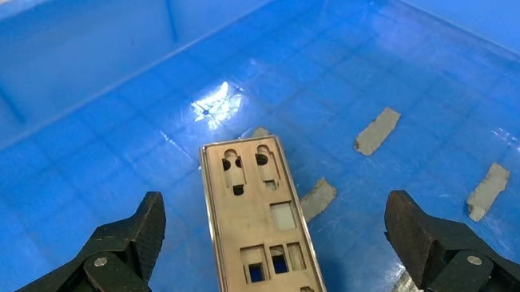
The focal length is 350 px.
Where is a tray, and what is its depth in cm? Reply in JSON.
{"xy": [267, 247], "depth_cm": 16.7}
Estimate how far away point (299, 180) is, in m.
0.213
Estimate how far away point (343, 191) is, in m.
0.209
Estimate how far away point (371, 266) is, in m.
0.182
